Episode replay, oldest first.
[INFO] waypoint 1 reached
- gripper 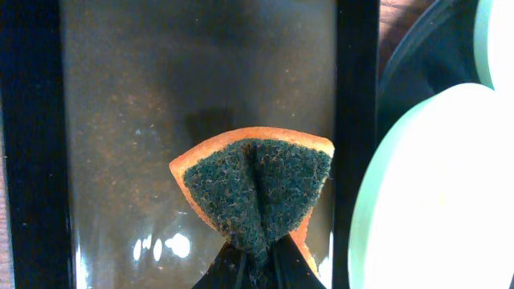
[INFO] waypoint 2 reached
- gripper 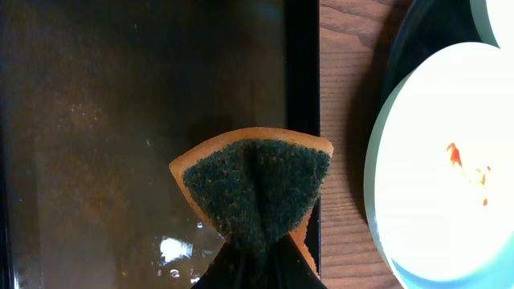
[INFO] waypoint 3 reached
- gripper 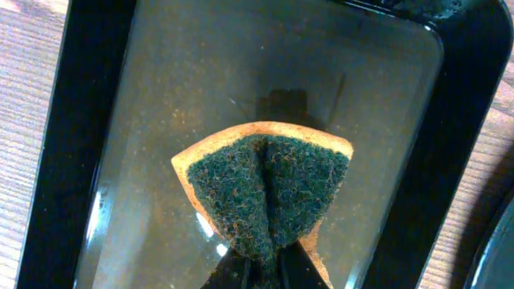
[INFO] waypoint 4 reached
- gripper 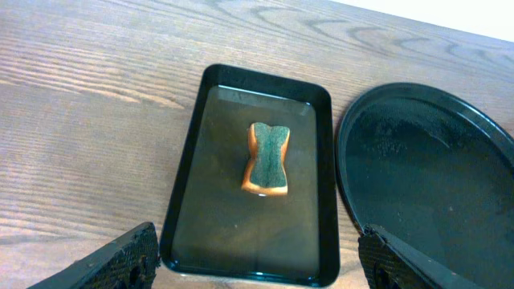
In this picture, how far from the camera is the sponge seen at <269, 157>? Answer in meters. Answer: 0.329m
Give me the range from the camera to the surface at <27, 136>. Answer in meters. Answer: 0.308m
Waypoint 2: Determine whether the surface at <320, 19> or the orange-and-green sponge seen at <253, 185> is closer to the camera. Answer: The orange-and-green sponge seen at <253, 185>
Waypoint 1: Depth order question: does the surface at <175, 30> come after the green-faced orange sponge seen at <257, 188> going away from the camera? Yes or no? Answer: Yes
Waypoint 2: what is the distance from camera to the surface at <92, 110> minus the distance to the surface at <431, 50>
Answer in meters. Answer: -0.042m
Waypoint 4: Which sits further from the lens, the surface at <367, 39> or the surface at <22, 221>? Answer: The surface at <367, 39>
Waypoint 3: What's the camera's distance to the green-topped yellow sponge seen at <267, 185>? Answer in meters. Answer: 0.082m
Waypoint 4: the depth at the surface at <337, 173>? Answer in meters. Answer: 0.362m
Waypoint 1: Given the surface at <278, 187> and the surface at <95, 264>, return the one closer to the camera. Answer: The surface at <278, 187>
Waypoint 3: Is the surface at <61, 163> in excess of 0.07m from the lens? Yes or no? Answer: Yes
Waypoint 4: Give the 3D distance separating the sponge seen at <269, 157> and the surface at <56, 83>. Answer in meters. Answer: 0.303m
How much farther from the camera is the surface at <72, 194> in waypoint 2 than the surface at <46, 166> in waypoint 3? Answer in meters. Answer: 0.022m
